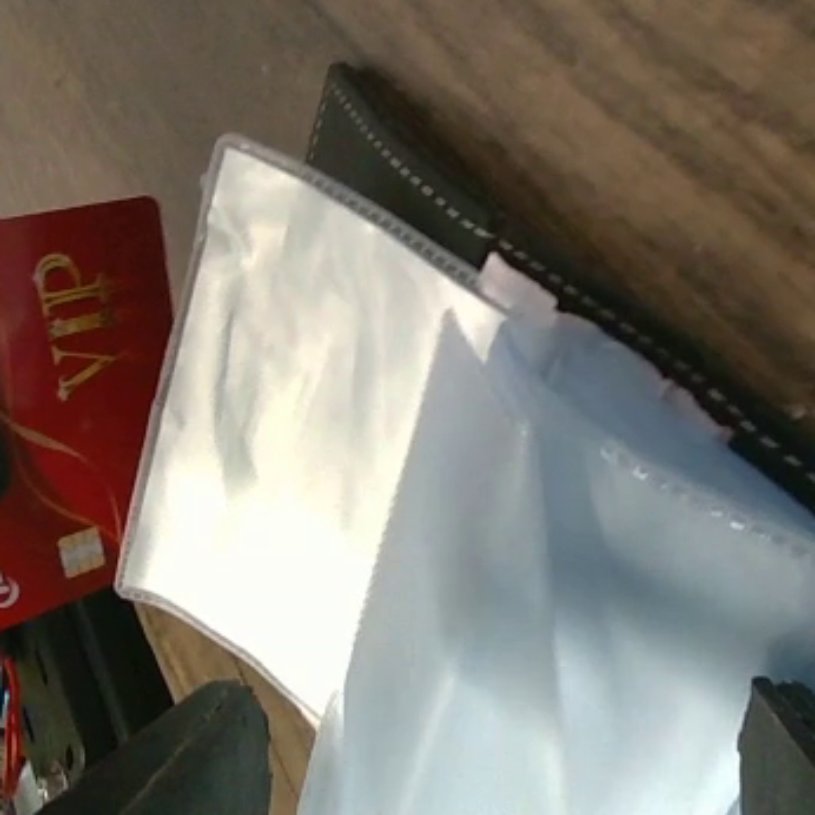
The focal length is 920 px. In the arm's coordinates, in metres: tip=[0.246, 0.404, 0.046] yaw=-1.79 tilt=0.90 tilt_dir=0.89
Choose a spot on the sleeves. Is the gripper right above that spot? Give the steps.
Sleeves: at (495, 639)
Going straight down, the gripper lands at: (611, 693)
Error right in the picture ≈ -0.015 m
Error up in the picture ≈ 0.003 m
Picture right, in the arm's axes = (cos(yaw), sin(yaw)) = (cos(-1.79), sin(-1.79)) = (-0.217, -0.976)
Picture up, in the arm's axes = (-sin(yaw), cos(yaw)) = (0.976, -0.217)
Move = error right * picture right + error up * picture up = -0.015 * (-0.217, -0.976) + 0.003 * (0.976, -0.217) = (0.006, 0.014) m
Goal = tip + move = (0.246, 0.404) + (0.006, 0.014) = (0.252, 0.418) m
Length of the move = sqrt(0.006^2 + 0.014^2) = 0.015 m
Lined up (within 0.02 m)? 0.015 < 0.02, so yes
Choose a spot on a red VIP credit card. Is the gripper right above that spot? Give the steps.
Red VIP credit card: at (12, 403)
Going straight down, the gripper lands at: (611, 693)
Error right in the picture ≈ -0.118 m
Error up in the picture ≈ 0.028 m
Picture right, in the arm's axes = (cos(yaw), sin(yaw)) = (cos(-1.79), sin(-1.79)) = (-0.217, -0.976)
Picture up, in the arm's axes = (-sin(yaw), cos(yaw)) = (0.976, -0.217)
Move = error right * picture right + error up * picture up = -0.118 * (-0.217, -0.976) + 0.028 * (0.976, -0.217) = (0.053, 0.109) m
Goal = tip + move = (0.246, 0.404) + (0.053, 0.109) = (0.299, 0.513) m
Length of the move = sqrt(0.053^2 + 0.109^2) = 0.121 m
Lined up (within 0.02 m)? 0.121 >= 0.02, so no
